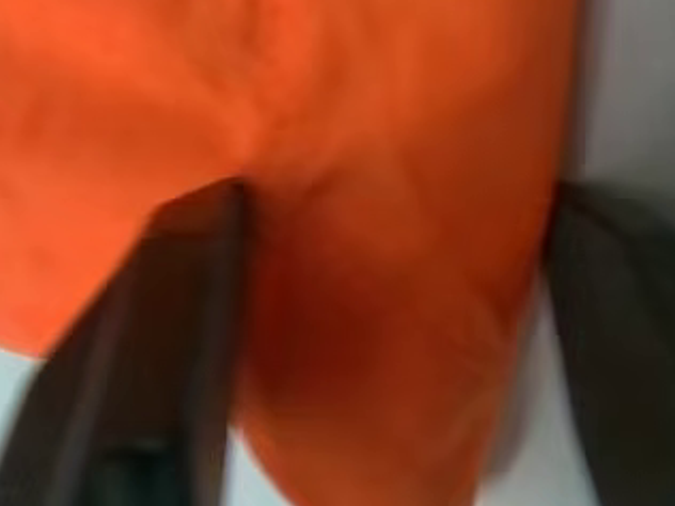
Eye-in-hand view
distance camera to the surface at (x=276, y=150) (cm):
9.4
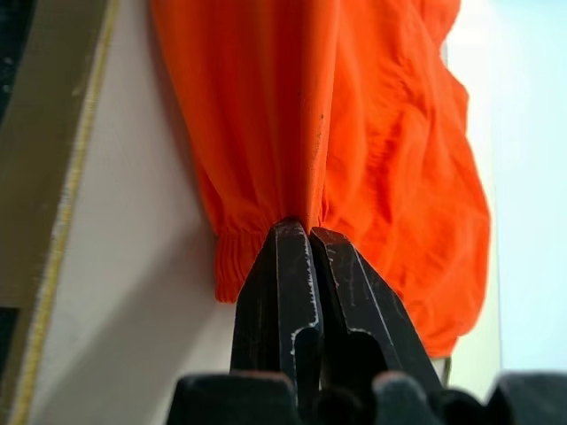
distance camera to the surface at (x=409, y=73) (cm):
19.1
